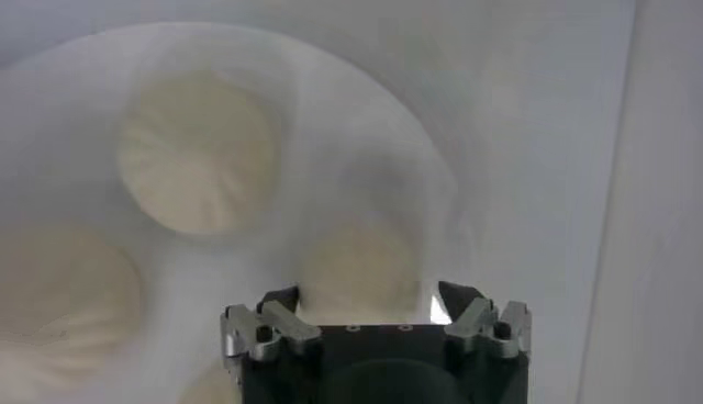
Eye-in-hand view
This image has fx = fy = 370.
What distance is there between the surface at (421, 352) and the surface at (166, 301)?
14.4 cm.
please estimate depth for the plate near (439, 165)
25.0 cm.
